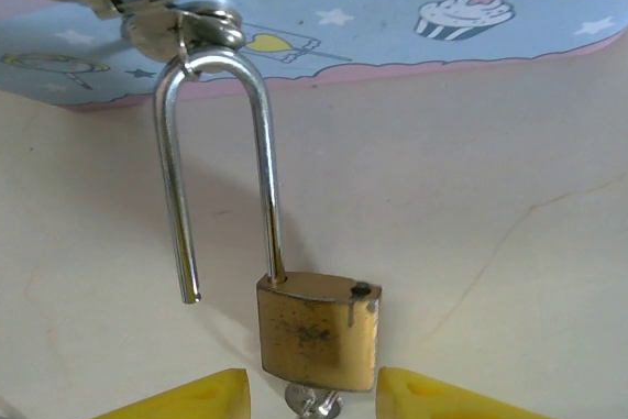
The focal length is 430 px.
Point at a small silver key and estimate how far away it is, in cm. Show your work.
Location: (315, 401)
Opposite edges: (286, 403), (339, 412)
Span in the image = √((339 − 286)² + (412 − 403)²) = 54 px
Physical span ≈ 1.5 cm
Distance from the camera = focal length × physical span / span in the image = 430 × 1.5 / 54 = 11.9 cm
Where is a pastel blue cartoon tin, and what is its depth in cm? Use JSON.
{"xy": [392, 11], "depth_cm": 7.8}
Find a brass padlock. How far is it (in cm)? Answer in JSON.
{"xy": [318, 335], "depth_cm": 10.3}
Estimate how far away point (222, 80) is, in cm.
12.3
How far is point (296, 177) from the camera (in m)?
0.121
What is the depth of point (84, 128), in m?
0.147
